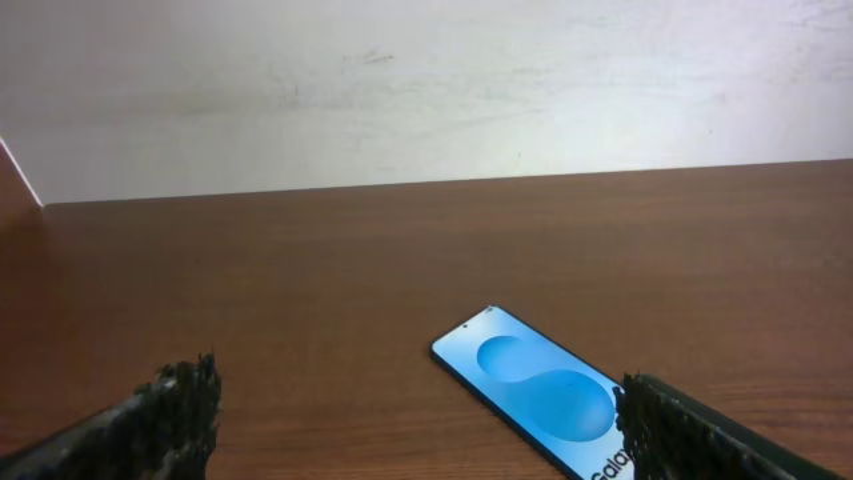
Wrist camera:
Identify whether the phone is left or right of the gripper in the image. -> right
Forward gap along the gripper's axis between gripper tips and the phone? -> 5.9 inches
